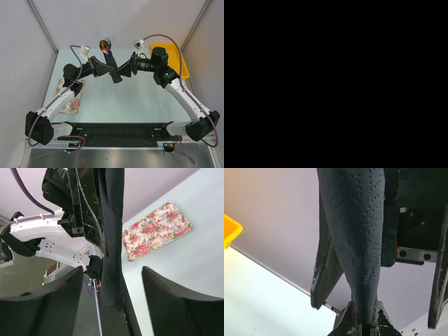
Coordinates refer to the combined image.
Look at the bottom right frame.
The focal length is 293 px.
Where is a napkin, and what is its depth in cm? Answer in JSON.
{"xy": [352, 203], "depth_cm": 9.4}
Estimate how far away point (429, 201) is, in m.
0.22
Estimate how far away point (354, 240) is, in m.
0.10
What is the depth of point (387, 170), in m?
0.22
